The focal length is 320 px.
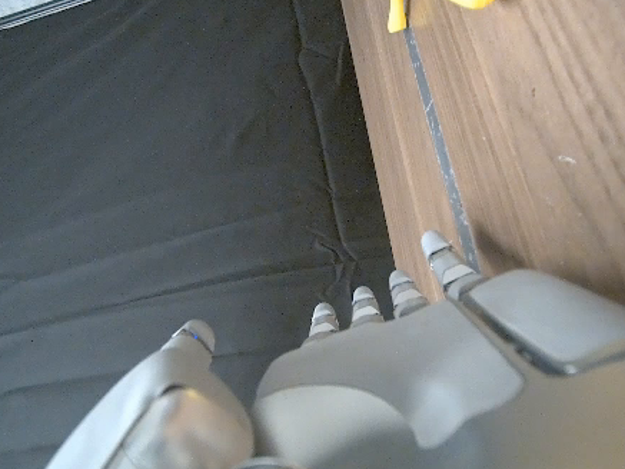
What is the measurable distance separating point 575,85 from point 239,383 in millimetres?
466

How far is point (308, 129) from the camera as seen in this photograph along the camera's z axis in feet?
1.932

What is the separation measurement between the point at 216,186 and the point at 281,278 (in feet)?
0.651

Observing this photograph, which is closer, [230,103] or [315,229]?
[315,229]

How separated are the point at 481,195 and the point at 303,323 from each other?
0.344 m

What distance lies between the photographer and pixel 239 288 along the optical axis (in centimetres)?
50.2

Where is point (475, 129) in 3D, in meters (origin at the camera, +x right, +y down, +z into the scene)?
(0.091, -0.054, 0.179)

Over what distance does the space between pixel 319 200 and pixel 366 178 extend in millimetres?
88

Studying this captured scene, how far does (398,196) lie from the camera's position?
0.389 metres

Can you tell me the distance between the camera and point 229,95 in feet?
2.108

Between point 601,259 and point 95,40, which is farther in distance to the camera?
point 95,40

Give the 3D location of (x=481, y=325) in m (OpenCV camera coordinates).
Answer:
(0.036, 0.018, 0.066)

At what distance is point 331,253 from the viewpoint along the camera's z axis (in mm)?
506

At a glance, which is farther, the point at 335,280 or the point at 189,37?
the point at 189,37

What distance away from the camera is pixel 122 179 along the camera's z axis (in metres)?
0.605

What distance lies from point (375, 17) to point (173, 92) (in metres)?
0.455

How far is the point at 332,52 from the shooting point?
2.116 feet

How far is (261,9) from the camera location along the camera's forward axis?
2.356ft

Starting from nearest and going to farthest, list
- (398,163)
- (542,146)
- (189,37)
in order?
(542,146) < (398,163) < (189,37)

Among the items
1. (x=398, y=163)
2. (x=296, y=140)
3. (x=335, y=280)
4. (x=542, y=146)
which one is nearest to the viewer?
(x=542, y=146)

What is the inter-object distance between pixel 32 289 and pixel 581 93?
0.732m

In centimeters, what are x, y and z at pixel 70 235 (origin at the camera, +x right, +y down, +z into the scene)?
(-43.2, 0.2, 57.7)

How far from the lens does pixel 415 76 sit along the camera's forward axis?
26.8 cm
